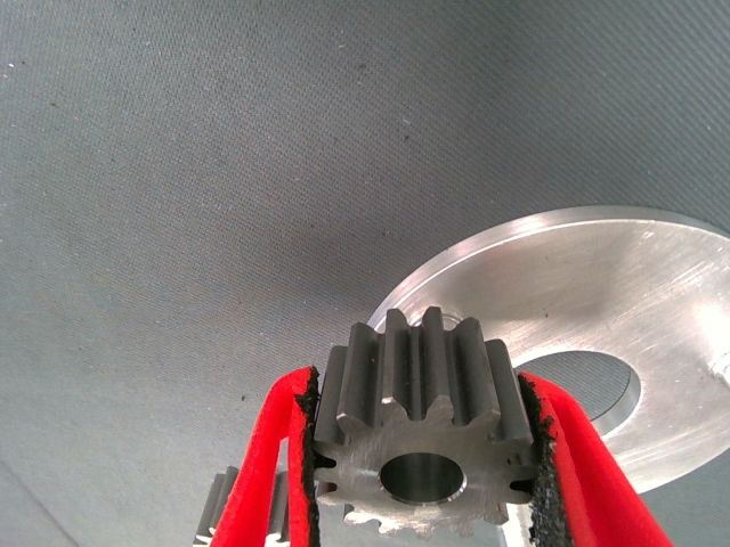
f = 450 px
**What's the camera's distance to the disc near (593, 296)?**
about 11.5 cm

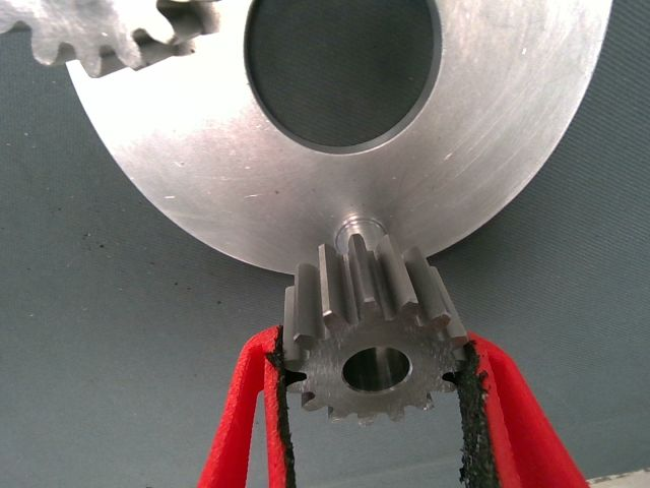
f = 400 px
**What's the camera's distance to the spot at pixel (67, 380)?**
about 15.8 cm

